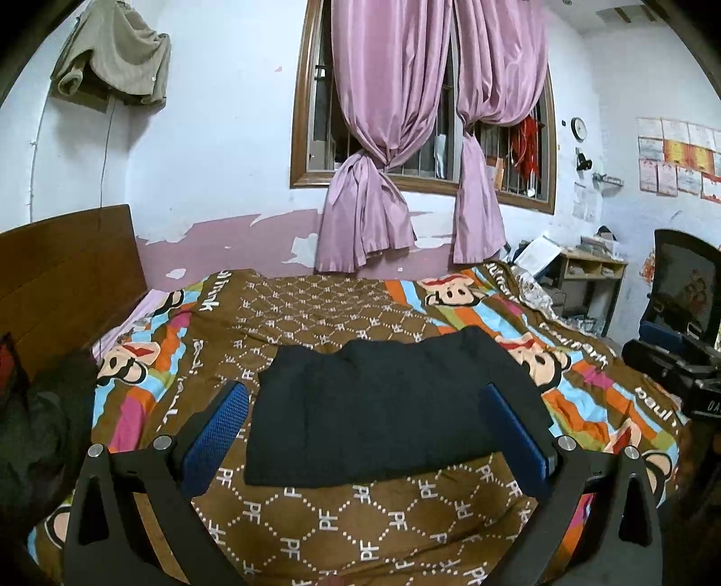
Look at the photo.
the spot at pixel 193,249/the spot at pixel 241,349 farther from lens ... the spot at pixel 193,249
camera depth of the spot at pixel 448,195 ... 54.3 inches
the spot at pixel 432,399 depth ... 16.1 inches
